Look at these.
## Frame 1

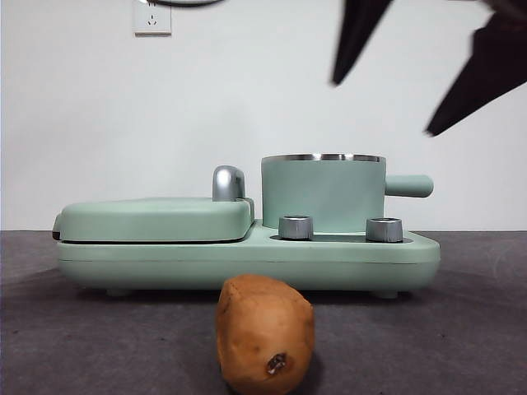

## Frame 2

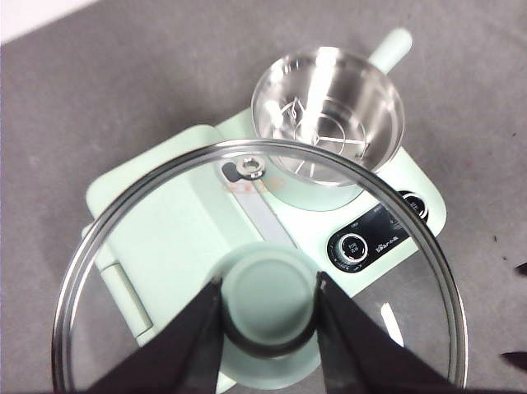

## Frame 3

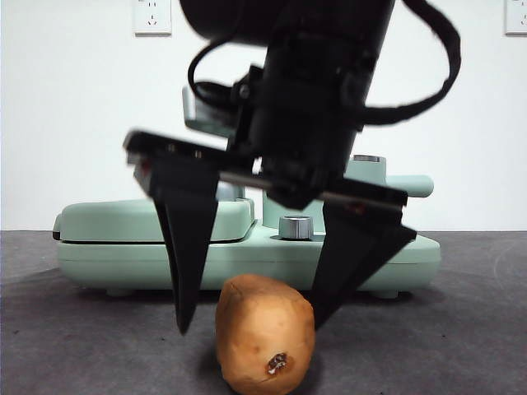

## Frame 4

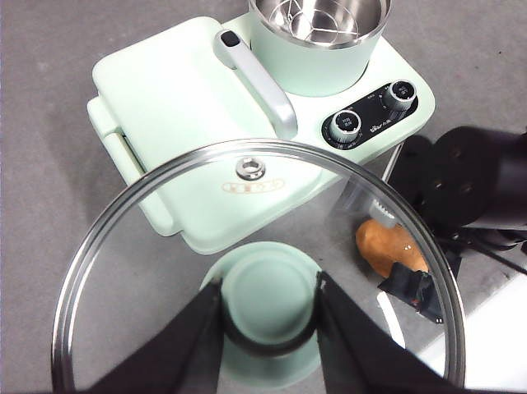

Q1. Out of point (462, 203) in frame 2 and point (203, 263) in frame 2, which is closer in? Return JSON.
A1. {"answer": "point (203, 263) in frame 2"}

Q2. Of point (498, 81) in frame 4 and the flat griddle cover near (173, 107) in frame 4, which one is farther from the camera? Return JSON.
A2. {"answer": "point (498, 81) in frame 4"}

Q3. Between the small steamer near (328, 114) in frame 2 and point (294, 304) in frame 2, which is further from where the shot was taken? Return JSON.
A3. {"answer": "small steamer near (328, 114) in frame 2"}

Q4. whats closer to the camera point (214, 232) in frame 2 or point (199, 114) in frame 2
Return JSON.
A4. {"answer": "point (214, 232) in frame 2"}

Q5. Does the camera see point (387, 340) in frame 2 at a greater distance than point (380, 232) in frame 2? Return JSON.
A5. {"answer": false}

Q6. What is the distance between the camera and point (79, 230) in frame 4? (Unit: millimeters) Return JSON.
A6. {"answer_mm": 441}

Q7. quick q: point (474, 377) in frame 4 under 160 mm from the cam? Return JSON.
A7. {"answer": false}

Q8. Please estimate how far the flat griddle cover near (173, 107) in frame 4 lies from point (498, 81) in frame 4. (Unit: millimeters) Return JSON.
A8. {"answer_mm": 468}

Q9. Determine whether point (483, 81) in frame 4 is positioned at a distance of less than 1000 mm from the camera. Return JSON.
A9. {"answer": true}

